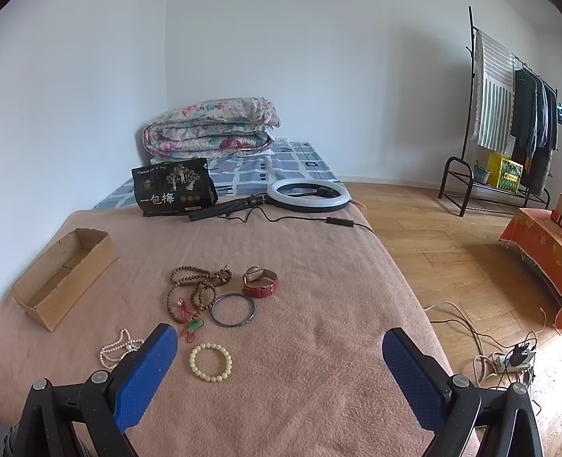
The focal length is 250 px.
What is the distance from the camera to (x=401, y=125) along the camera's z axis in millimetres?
1686

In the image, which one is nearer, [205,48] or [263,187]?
[263,187]

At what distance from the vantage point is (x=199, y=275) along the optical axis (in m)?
0.433

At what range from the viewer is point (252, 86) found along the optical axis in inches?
60.15

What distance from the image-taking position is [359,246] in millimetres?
530

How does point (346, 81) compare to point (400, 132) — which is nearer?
point (346, 81)

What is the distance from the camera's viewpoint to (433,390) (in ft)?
0.189

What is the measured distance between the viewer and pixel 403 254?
3.530ft

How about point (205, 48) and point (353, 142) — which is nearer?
point (205, 48)

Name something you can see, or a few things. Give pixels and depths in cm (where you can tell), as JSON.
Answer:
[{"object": "red-strapped watch", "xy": [260, 287], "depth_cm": 38.8}, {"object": "cream bead bracelet", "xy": [210, 362]}, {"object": "dark bangle", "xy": [233, 315]}]

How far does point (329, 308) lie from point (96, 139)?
1113mm

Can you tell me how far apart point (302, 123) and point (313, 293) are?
5.084ft

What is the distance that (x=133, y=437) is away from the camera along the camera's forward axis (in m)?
0.175

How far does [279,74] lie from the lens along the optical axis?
149.5 centimetres

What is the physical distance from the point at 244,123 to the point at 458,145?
187.1 cm

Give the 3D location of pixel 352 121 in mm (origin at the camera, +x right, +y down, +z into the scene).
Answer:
(533, -811, 1679)

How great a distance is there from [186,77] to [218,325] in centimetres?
175.1

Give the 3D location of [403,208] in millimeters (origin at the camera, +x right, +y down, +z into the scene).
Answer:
(830, -150, 1530)
